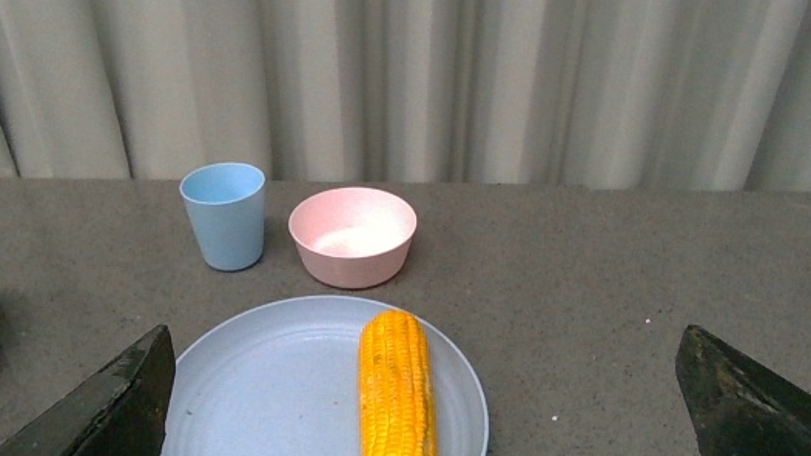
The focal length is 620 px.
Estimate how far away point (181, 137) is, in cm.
72.0
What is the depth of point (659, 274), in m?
0.569
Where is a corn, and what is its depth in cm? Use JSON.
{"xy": [397, 415], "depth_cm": 37.3}
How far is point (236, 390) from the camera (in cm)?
44.5
